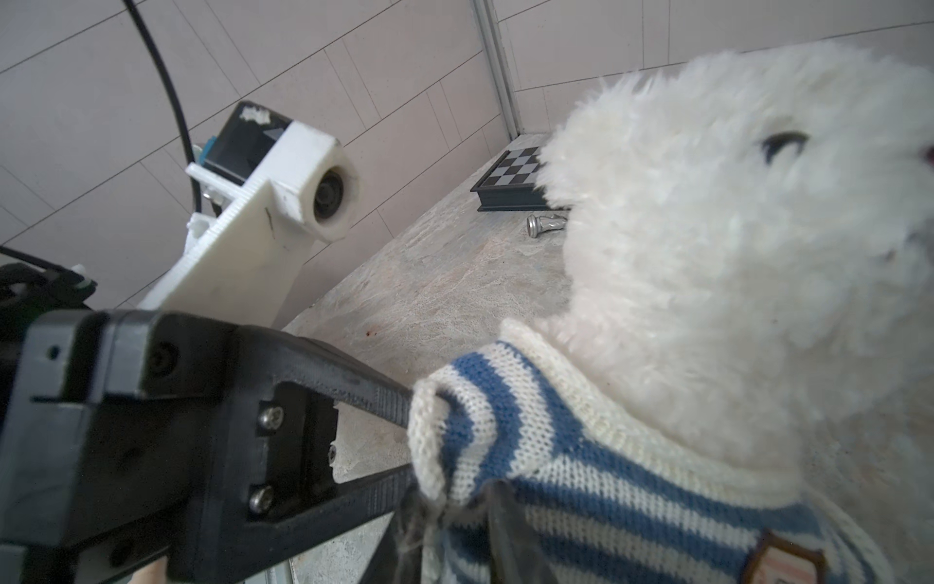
> Must the end effector translate rightward to align with the blue-and-white striped knit shirt @ <640, 512>? Write 1 for yes and 0 for no.
1
